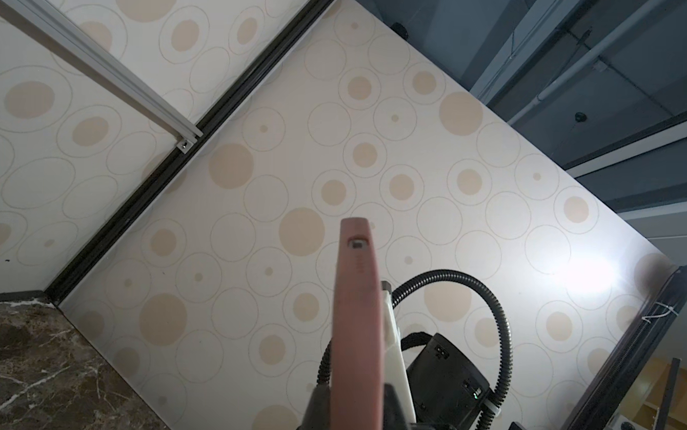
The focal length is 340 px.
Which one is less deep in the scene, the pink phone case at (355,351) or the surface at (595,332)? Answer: the pink phone case at (355,351)
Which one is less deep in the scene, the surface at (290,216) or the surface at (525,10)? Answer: the surface at (290,216)
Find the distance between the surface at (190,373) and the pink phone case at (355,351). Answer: 32.2 inches
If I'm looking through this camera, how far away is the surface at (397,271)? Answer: 30.7 inches
